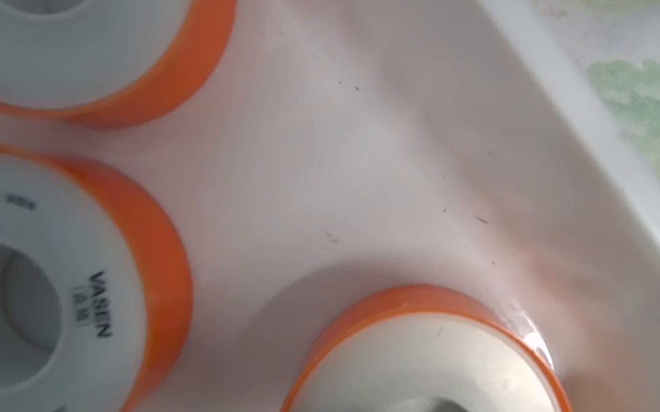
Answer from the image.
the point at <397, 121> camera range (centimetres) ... 11.9
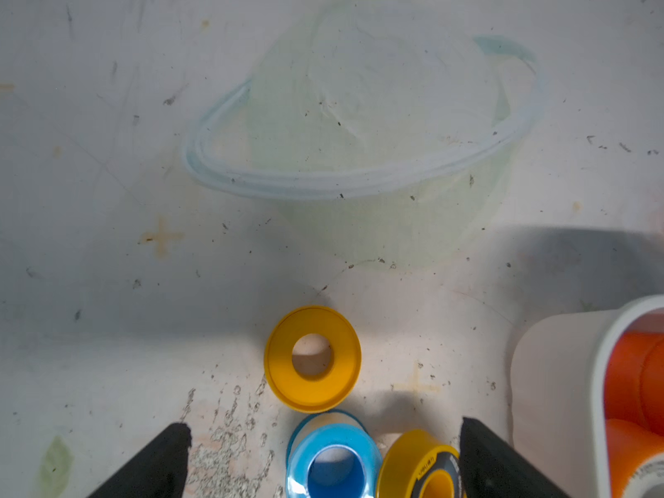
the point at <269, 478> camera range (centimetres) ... 15.9
